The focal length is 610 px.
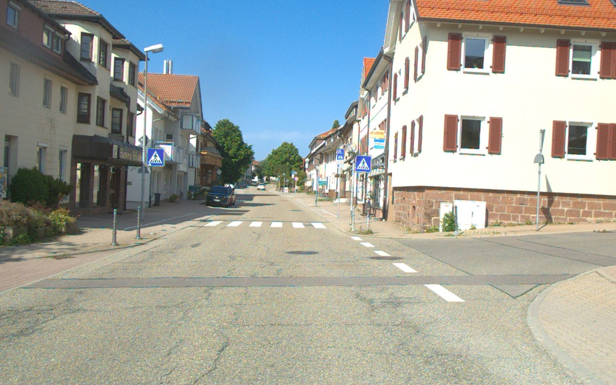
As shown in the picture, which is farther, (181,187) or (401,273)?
(181,187)

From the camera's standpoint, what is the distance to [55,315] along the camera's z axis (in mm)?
7503

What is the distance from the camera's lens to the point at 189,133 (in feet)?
182

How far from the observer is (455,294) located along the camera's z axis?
29.4ft

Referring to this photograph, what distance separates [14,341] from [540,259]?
10.8m

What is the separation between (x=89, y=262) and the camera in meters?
13.4

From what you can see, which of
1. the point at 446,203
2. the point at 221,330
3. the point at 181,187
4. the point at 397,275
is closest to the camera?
the point at 221,330

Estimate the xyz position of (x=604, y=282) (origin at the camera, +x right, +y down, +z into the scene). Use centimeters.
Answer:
(486, 141, 988)

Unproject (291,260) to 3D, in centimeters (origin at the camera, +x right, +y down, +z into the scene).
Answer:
(-36, 144, 1351)

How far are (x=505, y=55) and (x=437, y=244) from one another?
342 inches

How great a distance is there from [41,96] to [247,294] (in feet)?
63.2

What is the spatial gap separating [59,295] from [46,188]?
15.9 metres

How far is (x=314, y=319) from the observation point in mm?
7255

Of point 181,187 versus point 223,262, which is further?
point 181,187

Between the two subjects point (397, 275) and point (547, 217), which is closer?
point (397, 275)

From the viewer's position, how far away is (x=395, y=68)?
30977 mm

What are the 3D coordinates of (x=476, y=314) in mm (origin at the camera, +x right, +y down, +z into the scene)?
(2096, 1446, 7533)

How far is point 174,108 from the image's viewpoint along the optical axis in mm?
48843

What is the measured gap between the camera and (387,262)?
1309 centimetres

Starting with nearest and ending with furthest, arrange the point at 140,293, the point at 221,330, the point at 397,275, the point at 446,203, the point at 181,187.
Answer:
the point at 221,330 → the point at 140,293 → the point at 397,275 → the point at 446,203 → the point at 181,187

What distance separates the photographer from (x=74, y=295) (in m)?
9.04

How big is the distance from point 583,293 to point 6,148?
20628 millimetres

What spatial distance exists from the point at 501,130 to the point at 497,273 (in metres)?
12.2
